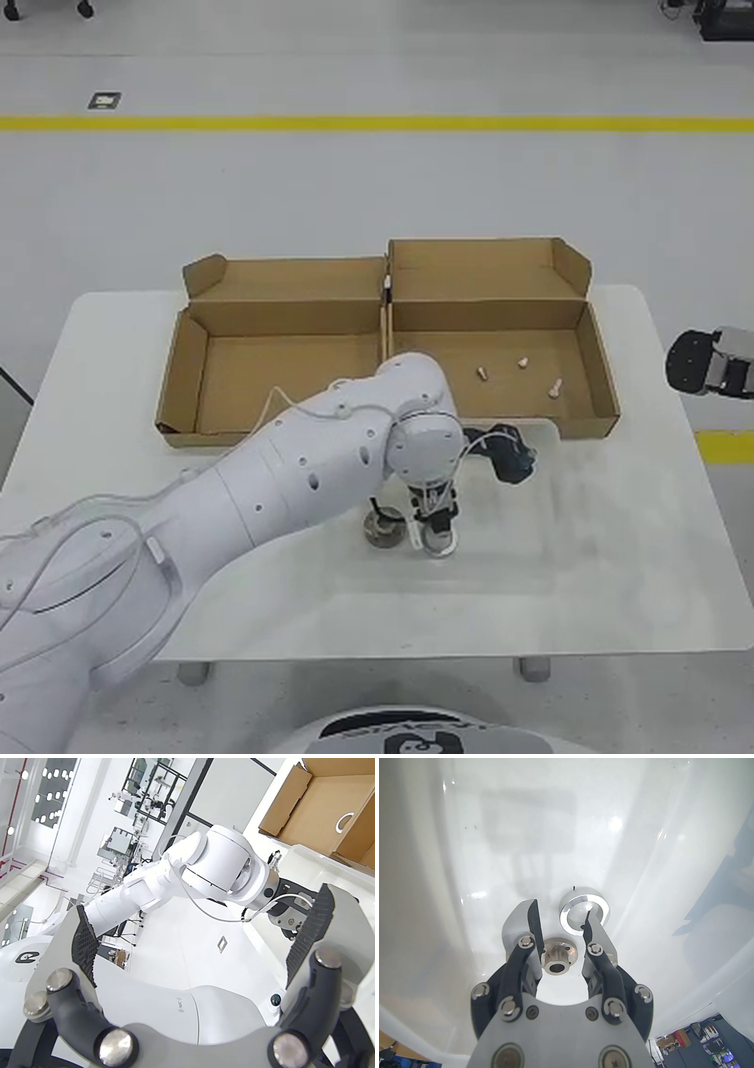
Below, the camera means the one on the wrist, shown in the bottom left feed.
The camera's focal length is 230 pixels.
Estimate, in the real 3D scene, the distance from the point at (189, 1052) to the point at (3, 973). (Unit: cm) Taking depth into account, the point at (189, 1052) and the point at (3, 973) are 44.5 centimetres apart.
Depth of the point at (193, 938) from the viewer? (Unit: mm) Along the camera's viewing axis, the point at (193, 938) is 2918 millimetres out.
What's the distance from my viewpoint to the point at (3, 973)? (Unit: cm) The range from the camera to the point at (3, 973) is 38.7 centimetres.
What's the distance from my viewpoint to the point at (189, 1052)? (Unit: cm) The distance from the camera to the point at (189, 1052) is 6.2 centimetres.
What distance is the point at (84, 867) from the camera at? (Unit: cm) Looking through the camera, the point at (84, 867) is about 601.5 centimetres away.
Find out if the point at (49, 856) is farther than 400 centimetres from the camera Yes.
